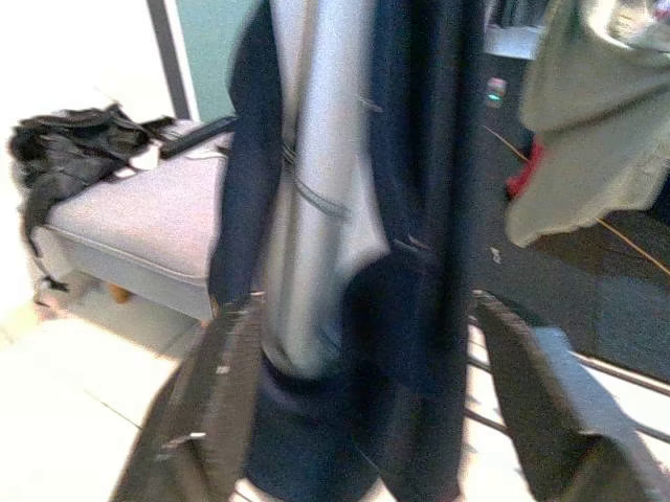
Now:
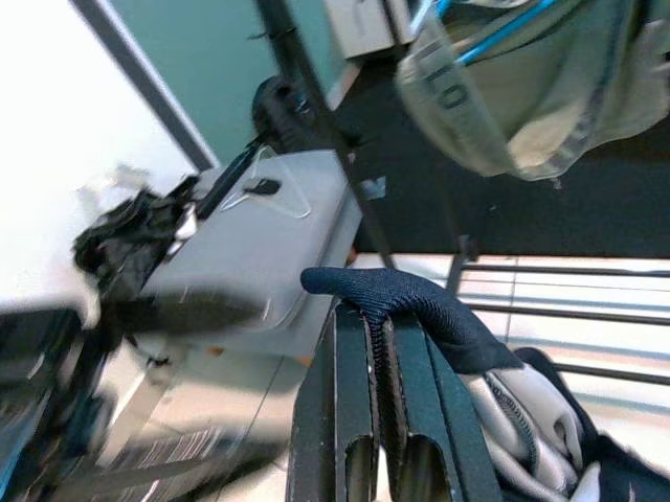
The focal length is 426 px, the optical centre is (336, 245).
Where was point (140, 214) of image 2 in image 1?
[103, 126]
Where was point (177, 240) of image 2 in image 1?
[130, 166]
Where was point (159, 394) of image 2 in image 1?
[40, 320]
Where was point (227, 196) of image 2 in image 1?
[198, 146]
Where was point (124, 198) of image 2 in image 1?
[94, 105]
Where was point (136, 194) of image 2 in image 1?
[106, 106]
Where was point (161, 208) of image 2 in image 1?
[127, 130]
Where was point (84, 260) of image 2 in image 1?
[21, 146]
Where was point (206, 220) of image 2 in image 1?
[169, 160]
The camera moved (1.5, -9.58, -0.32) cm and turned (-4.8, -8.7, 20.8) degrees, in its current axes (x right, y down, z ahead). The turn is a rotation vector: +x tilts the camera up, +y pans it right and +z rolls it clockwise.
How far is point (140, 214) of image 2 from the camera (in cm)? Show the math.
In image 1: (103, 126)
Lens distortion: small
Without the rotation = (103, 126) rotated by (4.8, 8.7, -20.8) degrees = (146, 173)
Parallax in y = 173 - 214 = -41 px
Pixels from centre = 173 - 245 = -72 px
Depth = (focal length * move down - pixels from centre * move ahead) / parallax = (426 * (-9.58) - (-72) * (-0.32)) / (-41) = (-4081.08 - 23.04) / (-41) = -4104.12 / (-41) = 100.1 cm
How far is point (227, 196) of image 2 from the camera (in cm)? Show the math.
In image 1: (198, 146)
Lens distortion: small
Without the rotation = (198, 146) rotated by (4.8, 8.7, -20.8) degrees = (232, 157)
Parallax in y = 157 - 196 = -39 px
Pixels from centre = 157 - 245 = -88 px
Depth = (focal length * move down - pixels from centre * move ahead) / parallax = (426 * (-9.58) - (-88) * (-0.32)) / (-39) = (-4081.08 - 28.16) / (-39) = -4109.24 / (-39) = 105.4 cm
